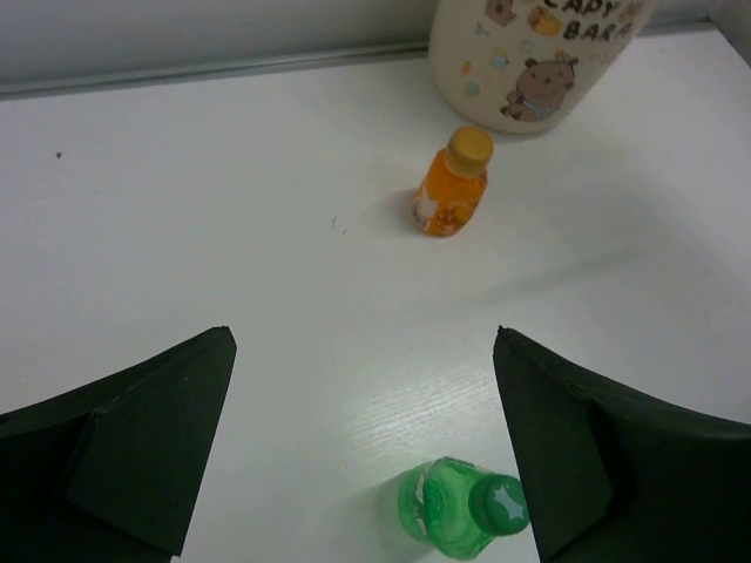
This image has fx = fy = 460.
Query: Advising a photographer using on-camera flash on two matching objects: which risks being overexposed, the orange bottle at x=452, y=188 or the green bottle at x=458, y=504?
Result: the green bottle
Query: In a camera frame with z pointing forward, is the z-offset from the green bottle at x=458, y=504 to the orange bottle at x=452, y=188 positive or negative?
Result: positive
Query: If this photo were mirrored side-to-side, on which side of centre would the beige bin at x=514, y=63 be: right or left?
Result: left
